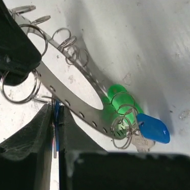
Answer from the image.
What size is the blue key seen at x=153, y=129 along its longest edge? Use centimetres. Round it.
The object referred to as the blue key seen at x=153, y=129 is roughly 3 cm long.
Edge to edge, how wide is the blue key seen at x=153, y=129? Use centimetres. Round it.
To fit around the blue key seen at x=153, y=129, the fingers should spread 2 cm.
